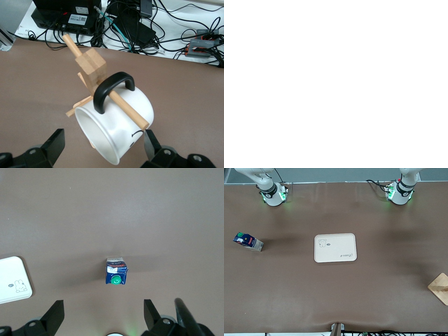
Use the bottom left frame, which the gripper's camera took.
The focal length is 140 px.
<question>In image terms, is the milk at pixel x=116, y=273 left of the end effector? Answer yes or no.</question>
<answer>No</answer>
<question>How much does the wrist need to advance for the fingertips to be even with the milk at pixel x=116, y=273 (meters)? Roughly is fine. Digits only.</question>
<answer>0.29</answer>
